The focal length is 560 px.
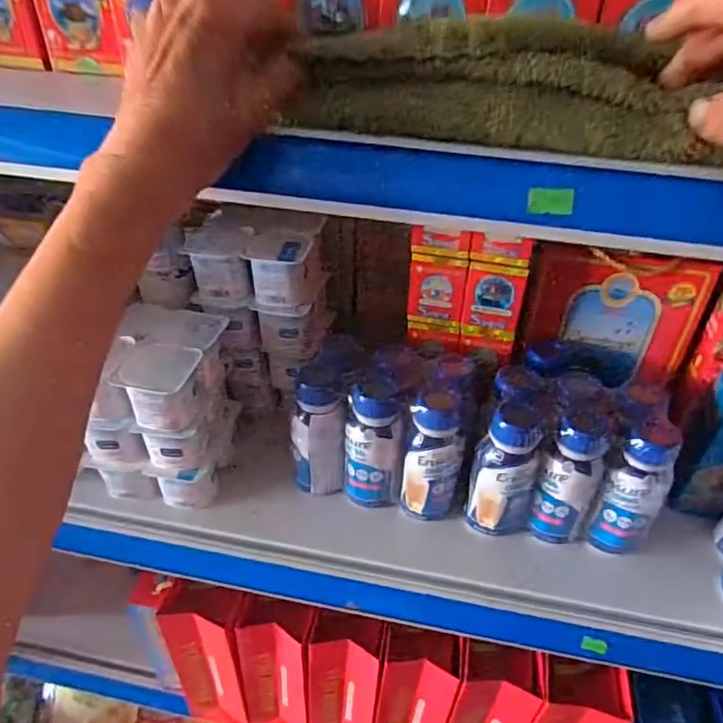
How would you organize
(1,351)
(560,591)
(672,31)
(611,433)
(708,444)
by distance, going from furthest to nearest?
1. (560,591)
2. (708,444)
3. (611,433)
4. (672,31)
5. (1,351)

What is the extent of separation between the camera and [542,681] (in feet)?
1.682

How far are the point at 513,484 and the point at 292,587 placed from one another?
9.03 inches

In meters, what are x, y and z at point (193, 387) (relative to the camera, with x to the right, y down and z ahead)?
(-0.151, 0.028, 0.511)

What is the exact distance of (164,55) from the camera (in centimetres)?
26.8

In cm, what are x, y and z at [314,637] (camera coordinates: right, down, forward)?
(-4.8, 28.9, 54.7)

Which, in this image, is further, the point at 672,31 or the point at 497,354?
the point at 497,354

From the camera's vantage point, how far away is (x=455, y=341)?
588mm

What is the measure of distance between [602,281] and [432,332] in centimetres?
17.4

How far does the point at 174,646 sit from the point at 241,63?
0.588m

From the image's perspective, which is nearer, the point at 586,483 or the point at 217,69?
the point at 217,69

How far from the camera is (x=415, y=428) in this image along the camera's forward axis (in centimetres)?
51.2

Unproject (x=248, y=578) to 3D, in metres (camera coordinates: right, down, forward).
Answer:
(-0.108, 0.211, 0.516)

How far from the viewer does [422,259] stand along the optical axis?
0.557 meters

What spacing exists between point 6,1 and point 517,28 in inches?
12.94

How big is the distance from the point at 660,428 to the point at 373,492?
269 mm

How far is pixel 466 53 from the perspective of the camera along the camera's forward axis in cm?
29.8

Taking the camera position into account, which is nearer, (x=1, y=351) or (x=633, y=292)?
(x=1, y=351)

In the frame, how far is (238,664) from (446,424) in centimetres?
37.0

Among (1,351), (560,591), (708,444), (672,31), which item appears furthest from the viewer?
(560,591)

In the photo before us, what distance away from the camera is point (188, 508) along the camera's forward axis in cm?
55.9

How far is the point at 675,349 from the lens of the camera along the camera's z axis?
0.578 meters

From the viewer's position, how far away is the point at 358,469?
53.8 cm
